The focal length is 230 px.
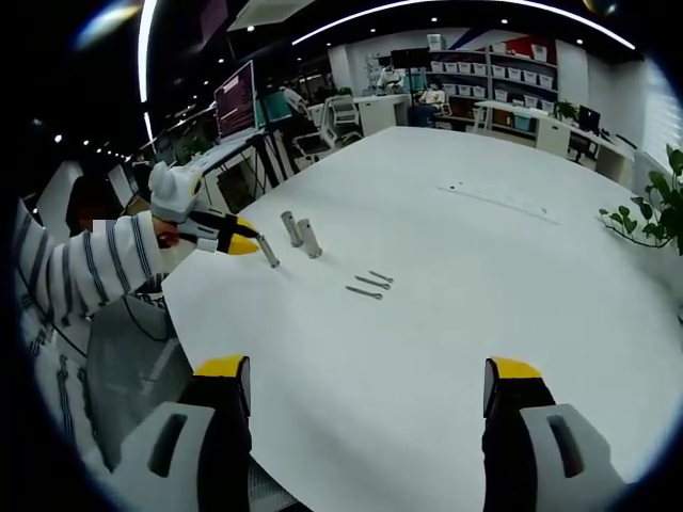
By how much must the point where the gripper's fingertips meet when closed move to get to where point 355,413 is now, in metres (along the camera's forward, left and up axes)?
(0.064, 0.004, -0.090)

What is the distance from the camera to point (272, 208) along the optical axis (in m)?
0.54

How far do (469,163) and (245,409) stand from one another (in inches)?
27.49

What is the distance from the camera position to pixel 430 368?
0.686 feet

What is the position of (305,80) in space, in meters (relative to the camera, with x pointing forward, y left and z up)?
(4.168, 1.231, 4.467)

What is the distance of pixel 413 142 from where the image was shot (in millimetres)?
749

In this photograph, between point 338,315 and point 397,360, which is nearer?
point 397,360

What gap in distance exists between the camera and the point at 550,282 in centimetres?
24.0

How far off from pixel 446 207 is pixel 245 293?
0.40 metres

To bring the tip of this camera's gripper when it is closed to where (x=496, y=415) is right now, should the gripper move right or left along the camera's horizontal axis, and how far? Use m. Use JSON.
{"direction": "right", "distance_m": 0.050}

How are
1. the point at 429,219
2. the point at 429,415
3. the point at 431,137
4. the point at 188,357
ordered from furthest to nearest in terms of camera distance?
the point at 431,137, the point at 429,219, the point at 188,357, the point at 429,415

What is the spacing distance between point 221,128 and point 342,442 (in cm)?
99.8

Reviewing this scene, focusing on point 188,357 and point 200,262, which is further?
point 200,262

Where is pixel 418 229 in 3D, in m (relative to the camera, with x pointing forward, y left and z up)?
(0.372, -0.107, 0.053)

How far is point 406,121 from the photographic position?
3.27 metres

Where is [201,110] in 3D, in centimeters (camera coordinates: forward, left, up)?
(354.8, 370.8, 362.8)

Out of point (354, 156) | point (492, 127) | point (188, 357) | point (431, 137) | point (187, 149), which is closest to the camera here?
point (188, 357)

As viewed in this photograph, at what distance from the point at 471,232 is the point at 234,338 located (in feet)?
1.34

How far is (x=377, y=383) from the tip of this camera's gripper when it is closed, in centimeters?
10.8

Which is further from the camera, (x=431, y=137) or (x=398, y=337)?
(x=431, y=137)

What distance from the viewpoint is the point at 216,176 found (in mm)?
1593

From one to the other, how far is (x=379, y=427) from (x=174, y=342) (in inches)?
15.23

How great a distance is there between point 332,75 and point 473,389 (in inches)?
253.76

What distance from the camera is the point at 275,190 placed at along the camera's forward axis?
24.49 inches

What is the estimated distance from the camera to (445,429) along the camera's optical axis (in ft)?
0.52

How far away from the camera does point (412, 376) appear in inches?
8.17

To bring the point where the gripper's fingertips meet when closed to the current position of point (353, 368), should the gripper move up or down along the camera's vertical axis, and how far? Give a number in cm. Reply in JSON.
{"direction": "down", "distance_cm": 5.5}
